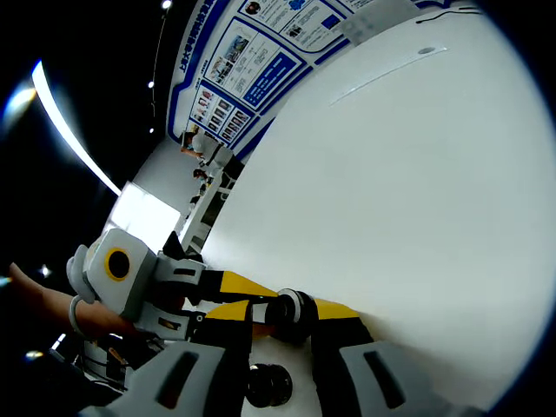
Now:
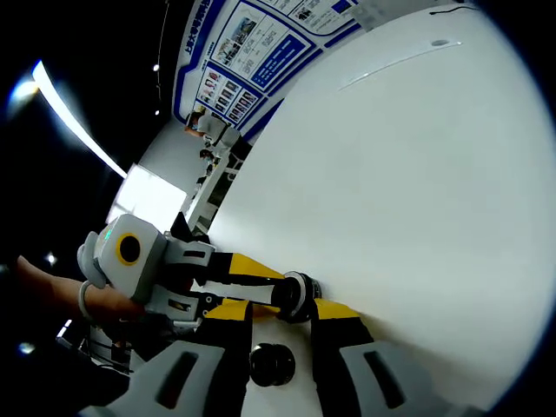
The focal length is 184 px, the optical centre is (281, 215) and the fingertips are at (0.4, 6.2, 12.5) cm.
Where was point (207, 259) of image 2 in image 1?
[197, 277]
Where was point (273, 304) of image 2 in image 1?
[267, 323]
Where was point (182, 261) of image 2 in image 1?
[173, 278]
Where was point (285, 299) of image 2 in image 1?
[279, 316]
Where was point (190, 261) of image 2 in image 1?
[181, 279]
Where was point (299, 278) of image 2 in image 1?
[293, 295]
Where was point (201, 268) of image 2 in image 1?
[192, 286]
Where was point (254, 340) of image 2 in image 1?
[251, 354]
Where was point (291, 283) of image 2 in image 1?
[285, 300]
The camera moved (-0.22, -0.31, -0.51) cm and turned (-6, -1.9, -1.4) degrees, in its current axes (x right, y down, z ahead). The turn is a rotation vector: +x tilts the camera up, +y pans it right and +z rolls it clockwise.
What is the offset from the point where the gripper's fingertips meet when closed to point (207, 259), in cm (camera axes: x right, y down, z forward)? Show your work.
Match in image 1: (197, 277)
Lens distortion: too large to triangulate
Depth by eye ≈ 15.2 cm
Right of the camera ≈ -6.6 cm
Down from the camera ≈ 4.0 cm
Offset = (right, down, depth) − fingertips = (-6.6, 4.0, 15.2) − (0.4, 6.2, 12.5) = (-7.0, -2.2, 2.7) cm
Between the fingers? no
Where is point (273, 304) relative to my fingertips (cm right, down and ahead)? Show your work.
Match in image 1: (267, 323)
Lens distortion: too large to triangulate
Depth by eye ≈ 13.7 cm
Right of the camera ≈ -0.7 cm
Down from the camera ≈ 7.3 cm
Offset = (right, down, depth) − fingertips = (-0.7, 7.3, 13.7) − (0.4, 6.2, 12.5) = (-1.1, 1.1, 1.2) cm
Between the fingers? maybe
